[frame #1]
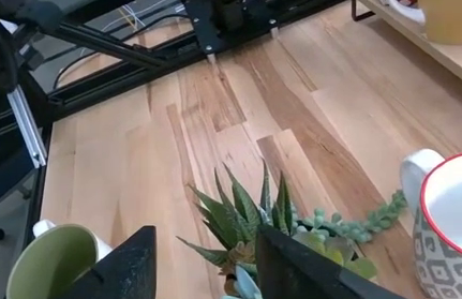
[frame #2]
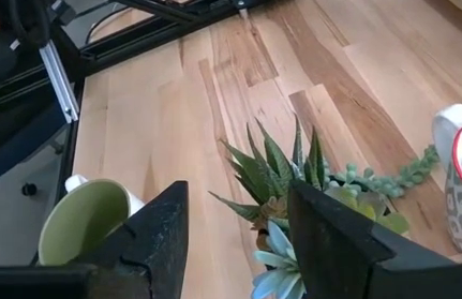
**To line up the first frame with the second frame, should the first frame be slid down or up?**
up

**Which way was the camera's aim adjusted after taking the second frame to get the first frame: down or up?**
up

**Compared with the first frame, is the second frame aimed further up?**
no

